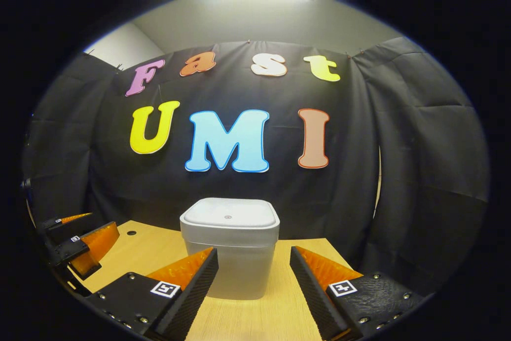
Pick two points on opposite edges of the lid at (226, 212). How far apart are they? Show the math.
True size ≈ 19.9 cm
Edge pixels: (186, 211), (276, 215)
Apparent size = √((276 − 186)² + (215 − 211)²) = 90 px
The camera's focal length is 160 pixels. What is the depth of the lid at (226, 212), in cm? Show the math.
Depth = focal length × true size ÷ apparent size = 160 × 19.9 ÷ 90 = 35.4 cm
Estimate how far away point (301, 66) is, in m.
0.583
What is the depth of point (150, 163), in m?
0.634
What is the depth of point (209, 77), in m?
0.599
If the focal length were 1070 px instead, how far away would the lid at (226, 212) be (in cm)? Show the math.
Depth = focal length × true size ÷ apparent size = 1070 × 19.9 ÷ 90 = 236.6 cm
